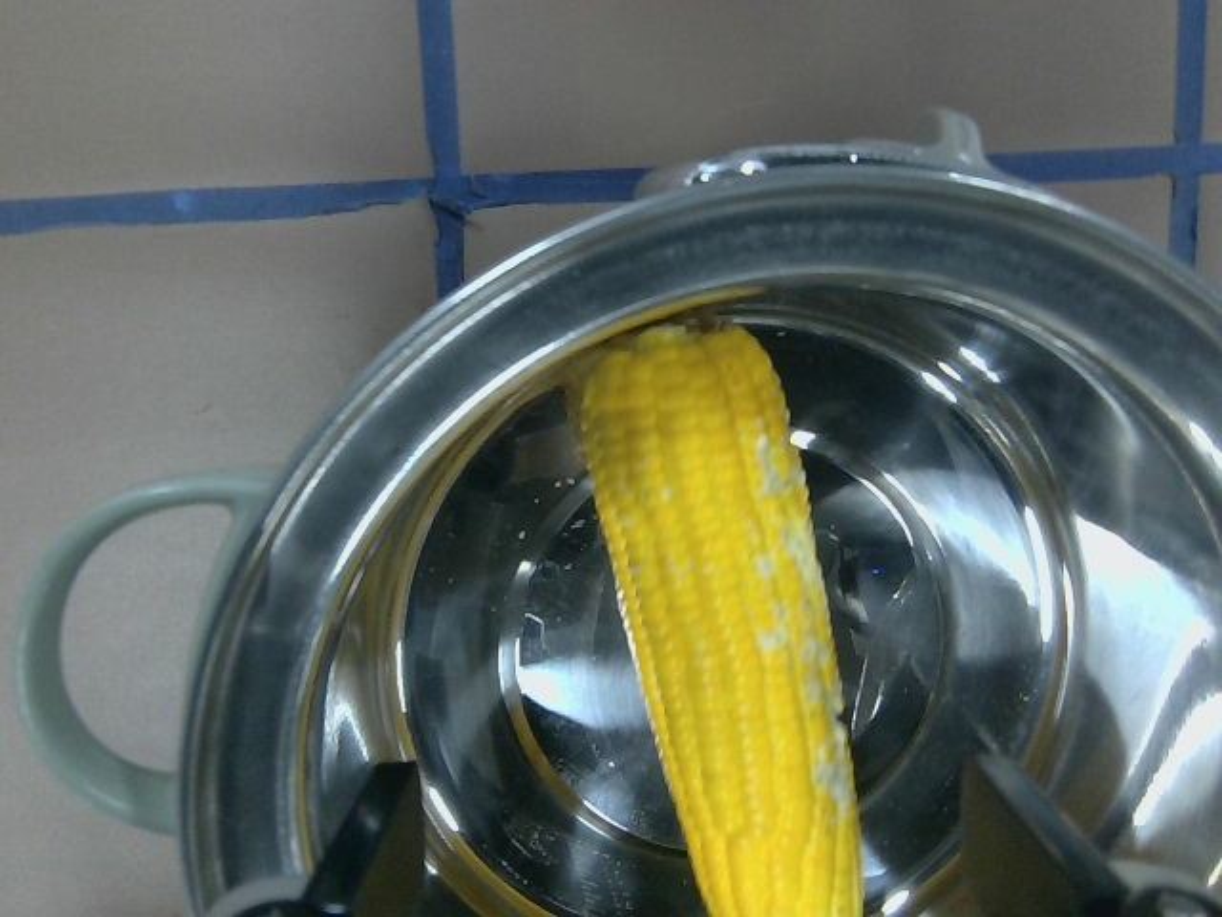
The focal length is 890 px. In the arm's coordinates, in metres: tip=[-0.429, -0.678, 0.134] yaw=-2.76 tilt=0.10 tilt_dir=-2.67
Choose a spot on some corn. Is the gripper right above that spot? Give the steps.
Corn: pixel (694, 463)
Spot straight below the gripper: (650, 684)
Offset right in the image ≈ 0.010 m
Offset up in the image ≈ 0.053 m
Image right, in the arm's axes = (cos(yaw), sin(yaw)) = (cos(-2.76), sin(-2.76)) = (-0.928, -0.372)
Image up, in the arm's axes = (-sin(yaw), cos(yaw)) = (0.372, -0.928)
Move = offset right × image right + offset up × image up = 0.010 × (-0.928, -0.372) + 0.053 × (0.372, -0.928) = (0.010, -0.053) m
Goal = tip + move = (-0.429, -0.678) + (0.010, -0.053) = (-0.419, -0.731) m
Distance to move = √(0.010² + (-0.053)²) = 0.054 m
Lined up (within 0.02 m)? 0.054 ≥ 0.02, so no
